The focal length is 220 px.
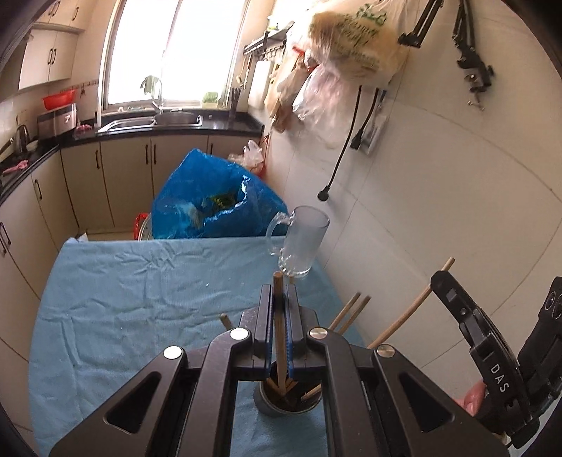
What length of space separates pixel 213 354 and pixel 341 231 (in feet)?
2.020

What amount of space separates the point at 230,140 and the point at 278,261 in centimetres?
103.7

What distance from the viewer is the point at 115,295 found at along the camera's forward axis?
1.096ft

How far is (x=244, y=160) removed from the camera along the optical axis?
1139 mm

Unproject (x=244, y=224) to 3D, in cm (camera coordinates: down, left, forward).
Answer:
(-3.1, 10.1, 62.3)

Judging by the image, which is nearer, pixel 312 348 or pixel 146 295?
pixel 312 348

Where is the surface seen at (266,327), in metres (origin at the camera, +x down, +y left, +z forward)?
(0.038, 0.005, 0.084)

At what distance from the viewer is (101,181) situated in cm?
105.8

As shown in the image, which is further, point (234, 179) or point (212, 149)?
point (212, 149)

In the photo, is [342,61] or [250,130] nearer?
[342,61]

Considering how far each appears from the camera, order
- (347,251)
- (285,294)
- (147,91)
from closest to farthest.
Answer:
(285,294) → (347,251) → (147,91)

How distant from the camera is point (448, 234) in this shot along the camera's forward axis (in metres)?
0.323

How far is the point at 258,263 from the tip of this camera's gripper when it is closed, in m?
0.386

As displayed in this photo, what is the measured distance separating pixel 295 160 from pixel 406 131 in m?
0.564

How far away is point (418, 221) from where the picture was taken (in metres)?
0.390

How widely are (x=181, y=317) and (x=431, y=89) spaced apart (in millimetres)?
687

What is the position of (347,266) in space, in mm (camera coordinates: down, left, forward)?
(92, -206, 621)

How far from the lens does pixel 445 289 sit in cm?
12.0

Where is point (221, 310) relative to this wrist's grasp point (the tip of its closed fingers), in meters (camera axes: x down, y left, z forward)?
(0.109, 0.111, 0.258)

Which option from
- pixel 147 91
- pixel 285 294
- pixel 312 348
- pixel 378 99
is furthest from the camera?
pixel 147 91

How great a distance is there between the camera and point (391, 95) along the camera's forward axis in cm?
39.6

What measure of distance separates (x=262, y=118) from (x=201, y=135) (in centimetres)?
41.5

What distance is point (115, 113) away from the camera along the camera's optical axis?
1.178 m

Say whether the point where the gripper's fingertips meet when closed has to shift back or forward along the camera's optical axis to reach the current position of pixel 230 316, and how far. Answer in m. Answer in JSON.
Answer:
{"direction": "forward", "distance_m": 0.254}

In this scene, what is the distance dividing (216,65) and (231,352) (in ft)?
6.547

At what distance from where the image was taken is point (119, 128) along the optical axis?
3.300 feet

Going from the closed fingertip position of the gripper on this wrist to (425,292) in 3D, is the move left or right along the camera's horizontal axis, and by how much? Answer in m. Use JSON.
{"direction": "right", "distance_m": 0.117}
